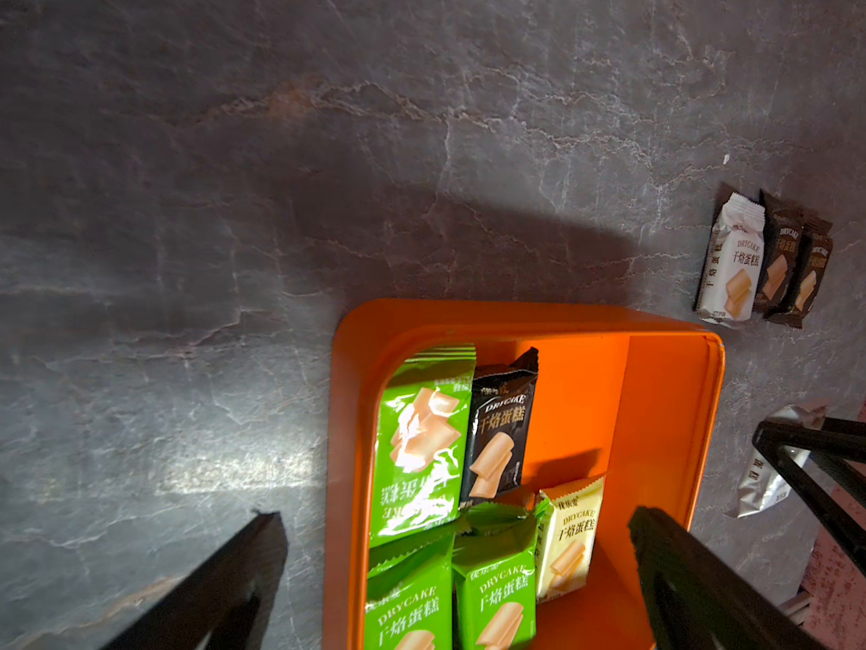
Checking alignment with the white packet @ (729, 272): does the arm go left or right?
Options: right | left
right
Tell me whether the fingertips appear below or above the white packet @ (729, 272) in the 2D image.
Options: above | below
below
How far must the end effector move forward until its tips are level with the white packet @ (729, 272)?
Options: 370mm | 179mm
179mm
